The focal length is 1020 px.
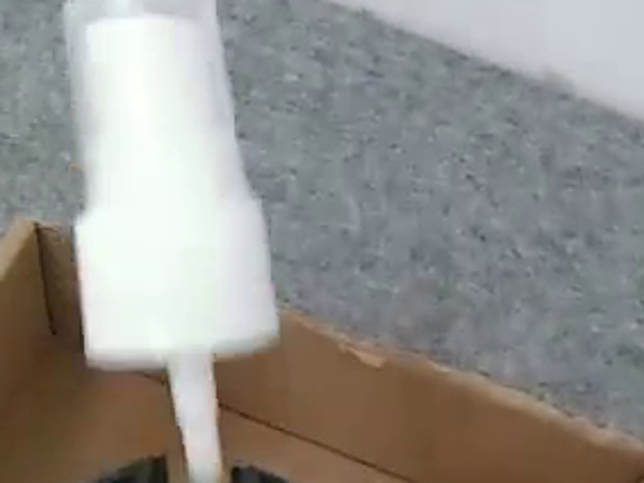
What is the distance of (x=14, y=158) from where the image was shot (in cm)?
29.6

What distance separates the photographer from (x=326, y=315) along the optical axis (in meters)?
0.28

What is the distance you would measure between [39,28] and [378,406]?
17.0cm

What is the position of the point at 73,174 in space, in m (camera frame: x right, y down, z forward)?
(-0.072, -0.020, 0.296)

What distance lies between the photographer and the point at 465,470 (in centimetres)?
24.9

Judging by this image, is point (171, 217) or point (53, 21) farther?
point (53, 21)

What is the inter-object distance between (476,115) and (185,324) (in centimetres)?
22.2

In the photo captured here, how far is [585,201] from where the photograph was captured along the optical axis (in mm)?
321

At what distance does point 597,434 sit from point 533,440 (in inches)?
0.56

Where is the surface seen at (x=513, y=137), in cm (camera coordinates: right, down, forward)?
(6.1, -3.3, 33.2)

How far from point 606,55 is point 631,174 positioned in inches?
1.62

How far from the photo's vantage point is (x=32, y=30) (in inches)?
12.74

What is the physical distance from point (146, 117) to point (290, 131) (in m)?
0.18

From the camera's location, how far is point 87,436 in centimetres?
26.1

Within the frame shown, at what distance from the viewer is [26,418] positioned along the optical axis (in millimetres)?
261

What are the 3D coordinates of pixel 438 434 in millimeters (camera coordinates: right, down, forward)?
(27, 45, 242)

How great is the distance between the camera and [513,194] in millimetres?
318

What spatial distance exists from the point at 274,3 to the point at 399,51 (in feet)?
0.15

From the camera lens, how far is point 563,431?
0.22m
